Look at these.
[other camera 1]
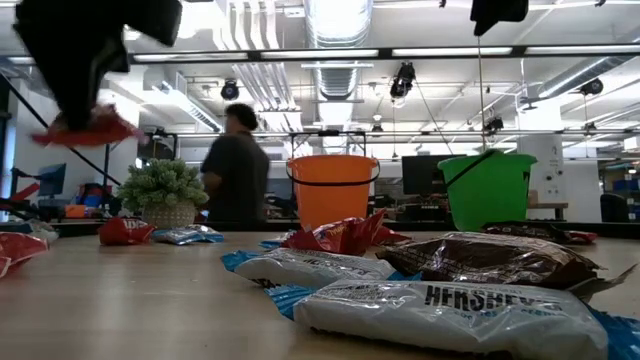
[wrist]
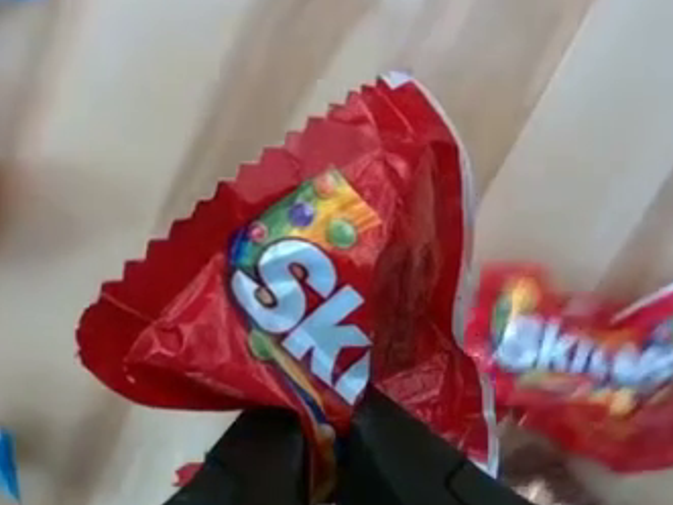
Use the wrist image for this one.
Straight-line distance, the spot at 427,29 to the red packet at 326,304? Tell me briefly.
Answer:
About 12.9 cm.
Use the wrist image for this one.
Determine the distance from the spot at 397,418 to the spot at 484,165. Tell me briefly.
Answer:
About 13.0 cm, straight-line.
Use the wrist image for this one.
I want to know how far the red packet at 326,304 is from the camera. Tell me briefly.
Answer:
Close to 9.0 cm.
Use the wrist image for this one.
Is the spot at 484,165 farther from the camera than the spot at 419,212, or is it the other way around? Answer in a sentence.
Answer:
The spot at 484,165 sits farther back.
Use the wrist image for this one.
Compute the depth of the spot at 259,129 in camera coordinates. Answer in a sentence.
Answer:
The camera is 20.1 cm from the spot at 259,129.
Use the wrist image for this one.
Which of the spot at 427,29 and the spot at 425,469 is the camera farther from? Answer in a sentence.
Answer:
The spot at 427,29 sits farther back.
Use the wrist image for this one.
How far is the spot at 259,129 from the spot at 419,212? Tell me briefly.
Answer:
roughly 10.7 cm
